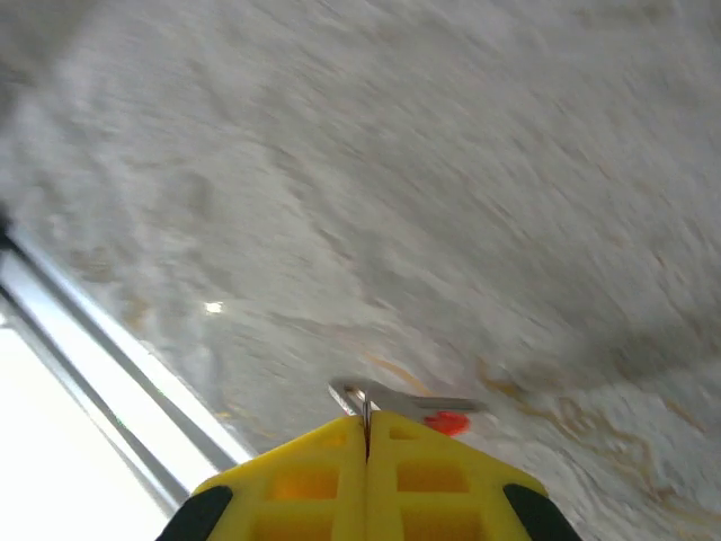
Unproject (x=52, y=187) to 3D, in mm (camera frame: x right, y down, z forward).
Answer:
(-182, -49, 256)

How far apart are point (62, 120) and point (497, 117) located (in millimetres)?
248

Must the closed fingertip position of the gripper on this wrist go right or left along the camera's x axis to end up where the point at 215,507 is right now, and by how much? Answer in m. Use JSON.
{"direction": "left", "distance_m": 0.021}

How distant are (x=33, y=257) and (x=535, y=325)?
0.928 ft

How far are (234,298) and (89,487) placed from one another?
0.142 metres

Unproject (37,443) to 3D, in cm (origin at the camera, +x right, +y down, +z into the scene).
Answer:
(-18.9, 10.0, 25.3)

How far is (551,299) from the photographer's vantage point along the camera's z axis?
13.2 centimetres

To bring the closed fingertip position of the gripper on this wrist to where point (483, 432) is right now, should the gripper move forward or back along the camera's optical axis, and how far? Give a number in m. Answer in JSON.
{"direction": "forward", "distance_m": 0.046}

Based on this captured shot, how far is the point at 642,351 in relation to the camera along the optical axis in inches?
4.76

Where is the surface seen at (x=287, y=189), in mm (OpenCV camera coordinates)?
(-30, -33, 178)

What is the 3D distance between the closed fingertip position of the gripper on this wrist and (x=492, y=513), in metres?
0.040

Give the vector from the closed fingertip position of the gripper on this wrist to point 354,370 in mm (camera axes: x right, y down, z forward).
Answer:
(-4, 1, 68)

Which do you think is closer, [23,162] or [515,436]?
[515,436]

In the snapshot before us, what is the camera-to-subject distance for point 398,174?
0.514ft

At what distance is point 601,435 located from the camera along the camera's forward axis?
125 millimetres

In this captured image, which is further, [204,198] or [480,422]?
[204,198]

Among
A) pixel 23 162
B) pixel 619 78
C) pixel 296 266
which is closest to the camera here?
pixel 619 78

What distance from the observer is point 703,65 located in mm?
118

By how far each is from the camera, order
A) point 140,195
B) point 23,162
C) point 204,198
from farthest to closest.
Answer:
point 23,162 → point 140,195 → point 204,198

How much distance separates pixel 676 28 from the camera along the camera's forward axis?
4.74 inches

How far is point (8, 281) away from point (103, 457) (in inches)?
5.32

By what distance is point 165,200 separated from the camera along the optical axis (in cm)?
21.1

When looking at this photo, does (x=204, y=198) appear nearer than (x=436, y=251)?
No

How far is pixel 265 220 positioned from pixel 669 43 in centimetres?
14.6

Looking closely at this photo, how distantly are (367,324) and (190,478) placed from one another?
0.379ft

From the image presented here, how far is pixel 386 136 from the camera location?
159mm

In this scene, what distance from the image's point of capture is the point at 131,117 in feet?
0.740
